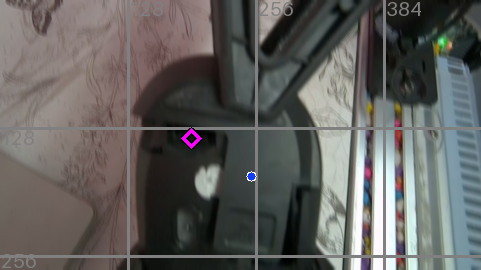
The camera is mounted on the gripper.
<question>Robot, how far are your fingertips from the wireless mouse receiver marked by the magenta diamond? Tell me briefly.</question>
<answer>2.0 inches in a straight line.</answer>
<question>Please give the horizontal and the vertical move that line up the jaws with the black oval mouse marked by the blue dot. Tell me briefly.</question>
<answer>0.3 inches to the right and 1.7 inches up, roughly.</answer>
